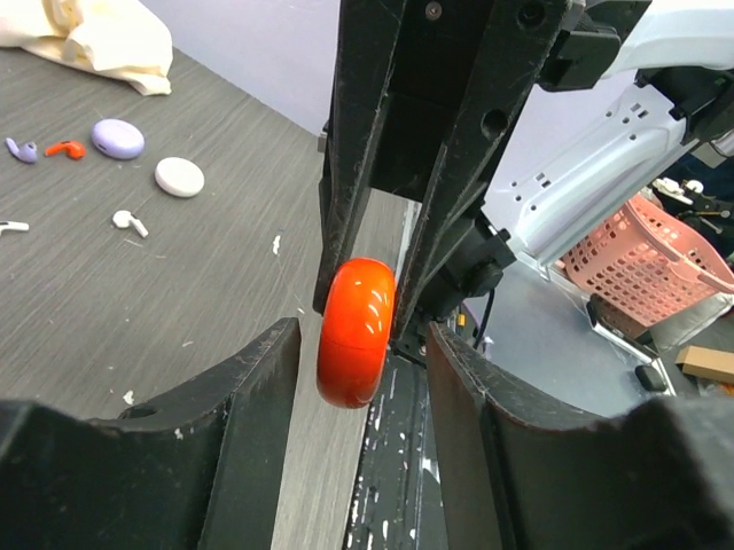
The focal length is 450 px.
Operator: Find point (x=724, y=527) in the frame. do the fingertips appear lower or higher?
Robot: In the frame, the fingertips appear higher than point (x=724, y=527).
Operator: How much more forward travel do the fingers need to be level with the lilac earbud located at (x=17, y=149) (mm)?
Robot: 263 mm ahead.
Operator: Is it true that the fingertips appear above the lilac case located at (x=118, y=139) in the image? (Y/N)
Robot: N.
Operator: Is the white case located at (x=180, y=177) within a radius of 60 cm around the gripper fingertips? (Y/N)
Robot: Y
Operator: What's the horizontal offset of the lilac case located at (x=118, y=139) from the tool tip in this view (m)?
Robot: 0.255 m left, approximately.
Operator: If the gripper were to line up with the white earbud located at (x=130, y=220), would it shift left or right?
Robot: Left.
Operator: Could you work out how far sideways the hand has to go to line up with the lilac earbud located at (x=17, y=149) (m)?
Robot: Looks like 0.317 m left.
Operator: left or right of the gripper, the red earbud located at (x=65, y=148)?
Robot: For the red earbud located at (x=65, y=148), it's left.
